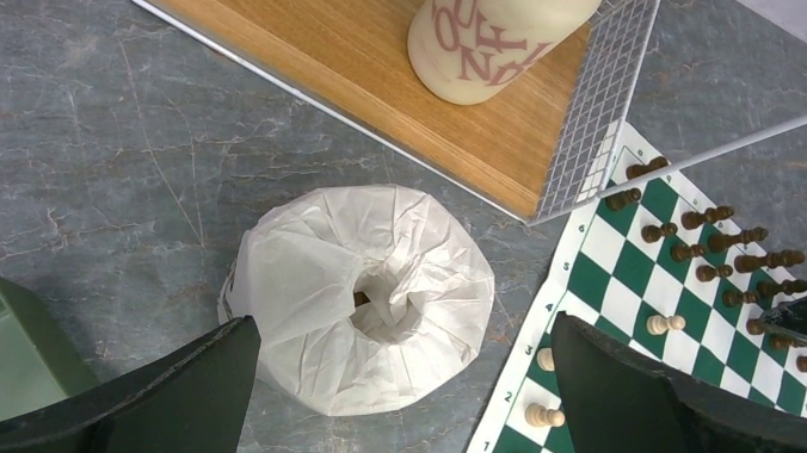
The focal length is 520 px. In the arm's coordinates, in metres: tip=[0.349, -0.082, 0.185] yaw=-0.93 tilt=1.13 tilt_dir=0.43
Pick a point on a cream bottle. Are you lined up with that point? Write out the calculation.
Cream bottle: pixel (492, 22)
Going straight down, the gripper lands at: (342, 341)
Offset right in the picture ≈ 0.081 m
Offset up in the picture ≈ 0.173 m
Picture right, in the arm's axes = (cos(yaw), sin(yaw)) = (cos(-0.93), sin(-0.93)) = (0.598, -0.802)
Picture up, in the arm's axes = (-sin(yaw), cos(yaw)) = (0.802, 0.598)
Move = offset right × picture right + offset up × picture up = 0.081 × (0.598, -0.802) + 0.173 × (0.802, 0.598) = (0.187, 0.038) m
Goal = tip + move = (0.349, -0.082) + (0.187, 0.038) = (0.536, -0.044) m
Length of the move = √(0.187² + 0.038²) = 0.191 m
Lined up (within 0.02 m)? 0.191 ≥ 0.02, so no
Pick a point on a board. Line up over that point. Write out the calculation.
Board: pixel (618, 281)
Going straight down, the gripper lands at: (342, 341)
Offset right in the picture ≈ 0.260 m
Offset up in the picture ≈ 0.059 m
Picture right, in the arm's axes = (cos(yaw), sin(yaw)) = (cos(-0.93), sin(-0.93)) = (0.598, -0.802)
Picture up, in the arm's axes = (-sin(yaw), cos(yaw)) = (0.802, 0.598)
Move = offset right × picture right + offset up × picture up = 0.260 × (0.598, -0.802) + 0.059 × (0.802, 0.598) = (0.203, -0.173) m
Goal = tip + move = (0.349, -0.082) + (0.203, -0.173) = (0.552, -0.255) m
Length of the move = √(0.203² + (-0.173)²) = 0.267 m
Lined up to begin with (within 0.02 m)? 0.267 ≥ 0.02, so no
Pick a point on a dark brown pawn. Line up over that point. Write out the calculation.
Dark brown pawn: pixel (653, 233)
Going straight down, the gripper lands at: (342, 341)
Offset right in the picture ≈ 0.297 m
Offset up in the picture ≈ 0.102 m
Picture right, in the arm's axes = (cos(yaw), sin(yaw)) = (cos(-0.93), sin(-0.93)) = (0.598, -0.802)
Picture up, in the arm's axes = (-sin(yaw), cos(yaw)) = (0.802, 0.598)
Move = offset right × picture right + offset up × picture up = 0.297 × (0.598, -0.802) + 0.102 × (0.802, 0.598) = (0.259, -0.177) m
Goal = tip + move = (0.349, -0.082) + (0.259, -0.177) = (0.608, -0.259) m
Length of the move = √(0.259² + (-0.177)²) = 0.314 m
Lined up to begin with (within 0.02 m)? 0.314 ≥ 0.02, so no
